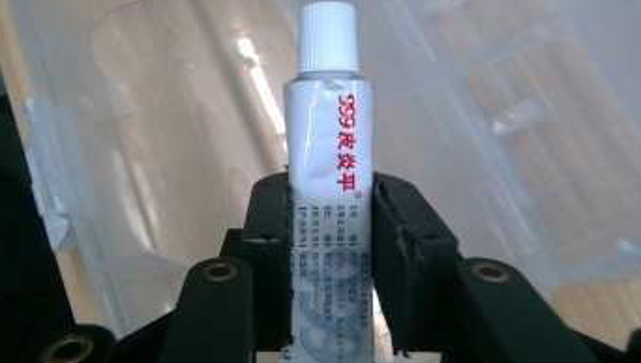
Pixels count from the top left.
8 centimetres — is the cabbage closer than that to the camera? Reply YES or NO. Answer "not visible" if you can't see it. not visible
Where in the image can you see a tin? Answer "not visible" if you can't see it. not visible
whats closer to the camera the white ointment tube or point x=589, y=131
Answer "not visible" if you can't see it. the white ointment tube
